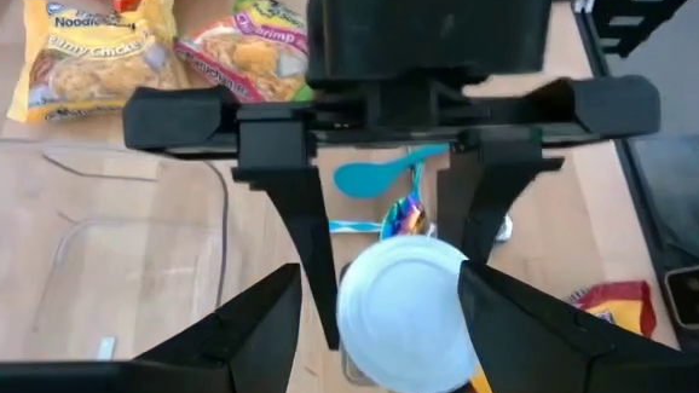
**Question:** the depth at the lid located at (x=405, y=311)?
Options: 10.6 cm | 7.4 cm
**Answer:** 10.6 cm

**Question:** depth of the surface at (x=4, y=281) relative to the surface at (x=643, y=108), how much more
Options: 16.3 cm | 32.6 cm
**Answer:** 16.3 cm

**Question:** How far into the scene is the surface at (x=548, y=180), counting from the camera?
Options: 35.1 cm | 151.1 cm | 72.8 cm
**Answer:** 35.1 cm

